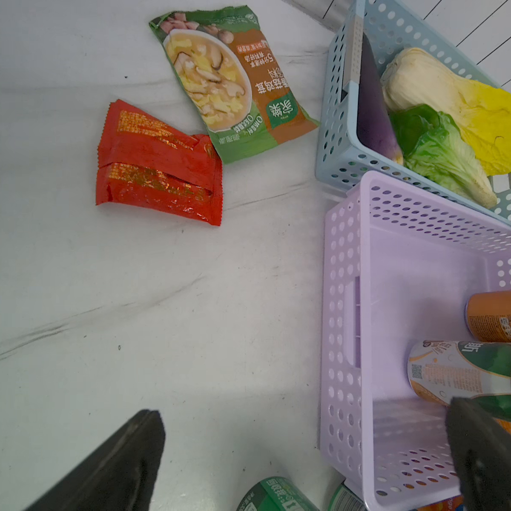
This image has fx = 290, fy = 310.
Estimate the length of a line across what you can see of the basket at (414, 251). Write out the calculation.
Real size ≈ 26.9 cm
Opposite edges: (346, 476), (458, 204)
Apparent size = sqrt((458 - 346)^2 + (476 - 204)^2) = 294 px
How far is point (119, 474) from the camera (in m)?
0.067
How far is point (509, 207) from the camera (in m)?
0.386
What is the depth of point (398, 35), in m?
0.357
